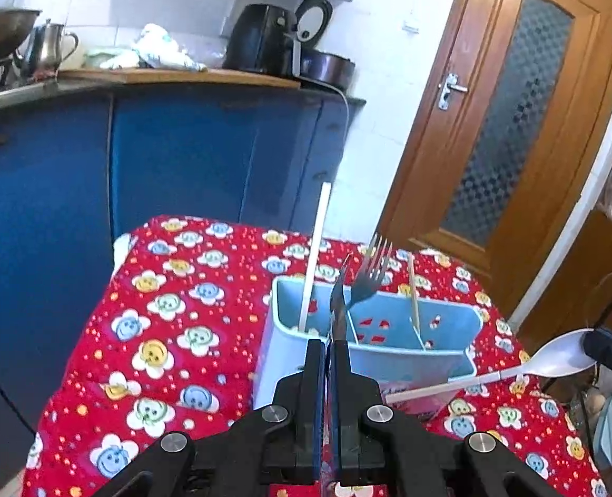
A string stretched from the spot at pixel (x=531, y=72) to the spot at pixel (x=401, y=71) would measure 614 millimeters.
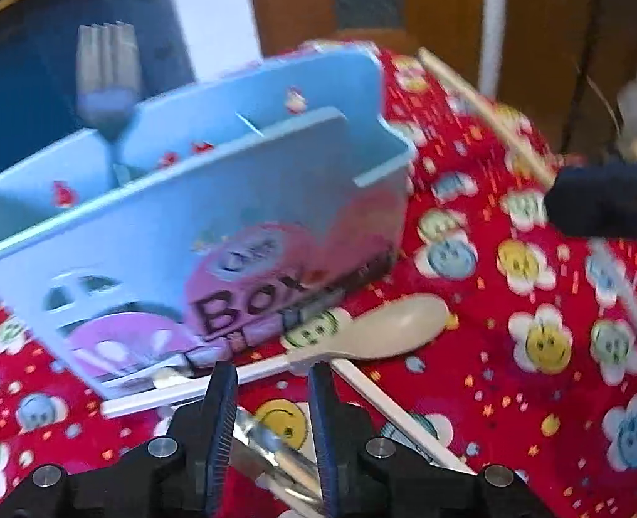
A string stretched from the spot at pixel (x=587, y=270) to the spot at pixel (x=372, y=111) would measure 159 millimeters.
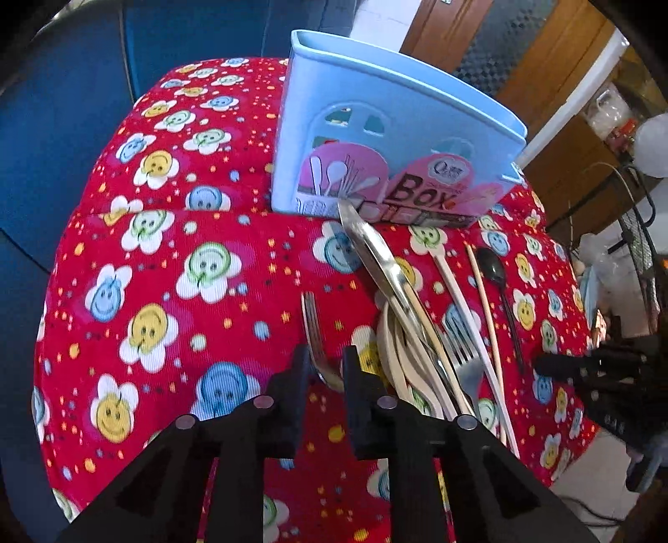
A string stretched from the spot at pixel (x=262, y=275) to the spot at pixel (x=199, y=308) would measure 42 millimeters.
